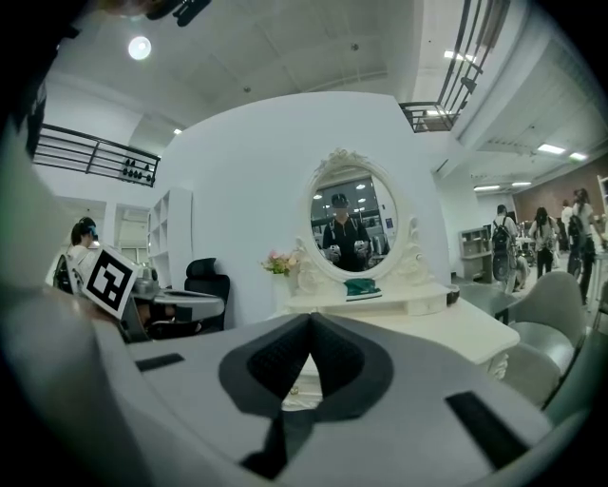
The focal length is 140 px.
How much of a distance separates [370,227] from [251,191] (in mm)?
821

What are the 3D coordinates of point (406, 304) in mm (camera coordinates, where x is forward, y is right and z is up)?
(504, 413, -261)

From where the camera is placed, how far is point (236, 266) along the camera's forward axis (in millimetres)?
1000

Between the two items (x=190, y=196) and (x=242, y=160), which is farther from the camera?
(x=190, y=196)

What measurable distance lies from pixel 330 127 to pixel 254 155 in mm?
596

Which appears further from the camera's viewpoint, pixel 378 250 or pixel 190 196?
pixel 190 196

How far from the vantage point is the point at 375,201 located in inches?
27.50

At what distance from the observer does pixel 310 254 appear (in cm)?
76.1

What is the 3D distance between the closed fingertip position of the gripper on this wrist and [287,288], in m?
0.70

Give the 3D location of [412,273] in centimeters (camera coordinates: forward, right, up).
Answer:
(58.3, 49.9, -14.7)

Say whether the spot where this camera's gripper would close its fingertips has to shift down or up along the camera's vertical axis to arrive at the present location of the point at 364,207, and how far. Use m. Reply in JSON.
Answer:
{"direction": "up", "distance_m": 0.237}

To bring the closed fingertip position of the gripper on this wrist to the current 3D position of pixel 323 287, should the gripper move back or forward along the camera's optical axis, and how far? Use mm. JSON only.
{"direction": "forward", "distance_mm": 640}

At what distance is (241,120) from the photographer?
3.578ft

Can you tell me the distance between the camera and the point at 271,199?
88.4 centimetres

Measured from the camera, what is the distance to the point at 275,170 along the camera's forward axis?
880mm

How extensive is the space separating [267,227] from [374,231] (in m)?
0.63

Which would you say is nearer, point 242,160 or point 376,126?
point 376,126

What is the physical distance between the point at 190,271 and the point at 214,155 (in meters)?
1.17

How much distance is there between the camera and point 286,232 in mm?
835

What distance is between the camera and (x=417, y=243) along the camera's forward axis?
23.05 inches

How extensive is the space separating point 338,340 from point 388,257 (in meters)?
0.69

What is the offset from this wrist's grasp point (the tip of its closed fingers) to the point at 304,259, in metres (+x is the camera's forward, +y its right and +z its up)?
(0.670, -0.009, -0.038)

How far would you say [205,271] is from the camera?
3.253ft

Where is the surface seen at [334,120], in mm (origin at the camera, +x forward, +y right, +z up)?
(746, 175, 781)

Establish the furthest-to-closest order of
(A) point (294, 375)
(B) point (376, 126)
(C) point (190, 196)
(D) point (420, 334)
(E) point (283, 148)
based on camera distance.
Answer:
1. (C) point (190, 196)
2. (E) point (283, 148)
3. (B) point (376, 126)
4. (D) point (420, 334)
5. (A) point (294, 375)

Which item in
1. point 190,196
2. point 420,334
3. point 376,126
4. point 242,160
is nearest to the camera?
point 420,334

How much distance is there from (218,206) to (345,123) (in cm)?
116.4
